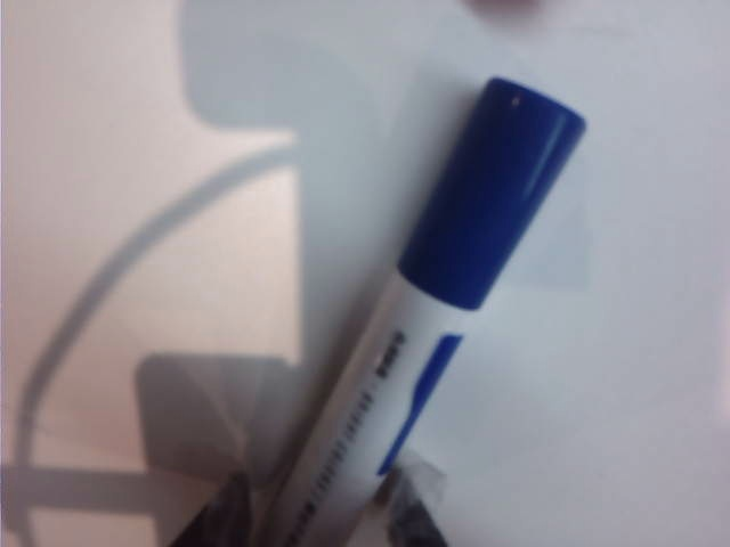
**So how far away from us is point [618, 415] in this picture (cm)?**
9.5 cm

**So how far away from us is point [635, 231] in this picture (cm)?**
8.5 cm

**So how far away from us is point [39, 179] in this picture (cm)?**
8.8 cm

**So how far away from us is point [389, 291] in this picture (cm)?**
8.2 cm

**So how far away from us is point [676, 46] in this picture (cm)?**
7.6 cm

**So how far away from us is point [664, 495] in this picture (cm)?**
9.9 cm

